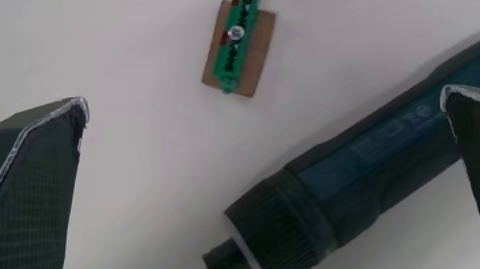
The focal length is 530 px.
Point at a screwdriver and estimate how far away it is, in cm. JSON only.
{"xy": [304, 212], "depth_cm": 18.5}
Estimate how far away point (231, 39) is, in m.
0.233
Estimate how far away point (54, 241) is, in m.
0.085
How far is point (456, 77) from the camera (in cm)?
21.2
